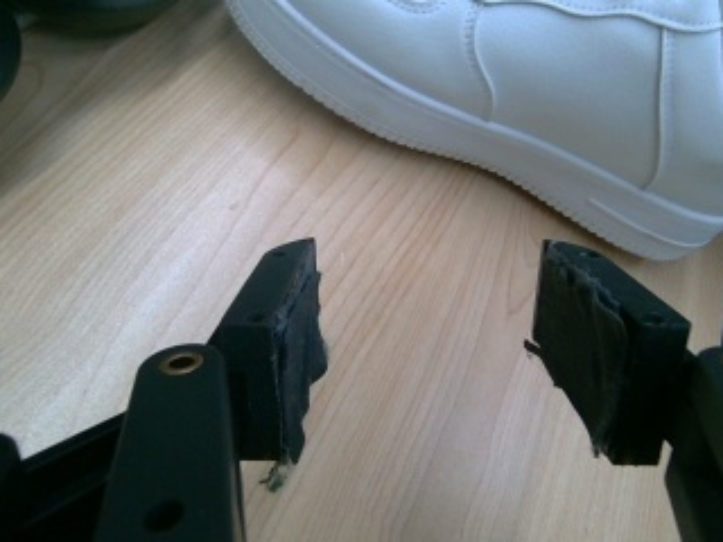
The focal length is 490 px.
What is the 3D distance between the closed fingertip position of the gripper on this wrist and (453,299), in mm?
111

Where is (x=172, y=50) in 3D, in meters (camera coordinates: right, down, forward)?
(-0.084, -0.099, 0.222)

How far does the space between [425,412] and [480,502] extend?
0.039 metres

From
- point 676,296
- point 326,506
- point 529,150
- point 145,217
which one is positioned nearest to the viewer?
point 326,506

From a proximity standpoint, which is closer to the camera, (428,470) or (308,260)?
(308,260)

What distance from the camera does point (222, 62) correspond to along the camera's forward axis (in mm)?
229

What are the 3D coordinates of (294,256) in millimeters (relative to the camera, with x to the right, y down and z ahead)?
(-13, -3, 98)

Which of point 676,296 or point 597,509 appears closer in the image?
point 597,509

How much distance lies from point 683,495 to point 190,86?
22.3cm

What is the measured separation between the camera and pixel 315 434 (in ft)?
0.572

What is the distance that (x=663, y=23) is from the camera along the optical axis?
6.61 inches

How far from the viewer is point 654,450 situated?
0.078 metres

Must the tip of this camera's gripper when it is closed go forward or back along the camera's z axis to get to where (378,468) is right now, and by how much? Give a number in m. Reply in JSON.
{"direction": "forward", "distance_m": 0.066}

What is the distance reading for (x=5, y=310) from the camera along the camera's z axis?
158mm

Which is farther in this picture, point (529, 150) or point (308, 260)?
point (529, 150)

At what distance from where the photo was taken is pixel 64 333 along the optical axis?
161 mm

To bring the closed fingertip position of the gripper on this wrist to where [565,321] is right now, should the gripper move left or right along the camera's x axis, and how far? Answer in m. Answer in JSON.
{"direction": "right", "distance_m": 0.025}

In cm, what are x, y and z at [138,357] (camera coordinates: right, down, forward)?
(-7.4, 2.9, 16.6)

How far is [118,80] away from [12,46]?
4.7 centimetres

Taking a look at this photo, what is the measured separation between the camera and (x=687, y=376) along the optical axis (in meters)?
0.071

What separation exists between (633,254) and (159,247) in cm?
24.6

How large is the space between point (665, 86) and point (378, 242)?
12.6 cm

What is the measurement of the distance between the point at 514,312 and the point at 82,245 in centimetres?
17.9

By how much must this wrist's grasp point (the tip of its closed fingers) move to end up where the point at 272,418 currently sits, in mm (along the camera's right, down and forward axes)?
(-28, 21, -33)

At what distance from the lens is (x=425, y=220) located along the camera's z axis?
0.758 ft

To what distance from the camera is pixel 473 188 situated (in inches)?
9.87

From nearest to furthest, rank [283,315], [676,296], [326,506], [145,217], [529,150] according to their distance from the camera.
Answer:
[283,315]
[326,506]
[145,217]
[529,150]
[676,296]
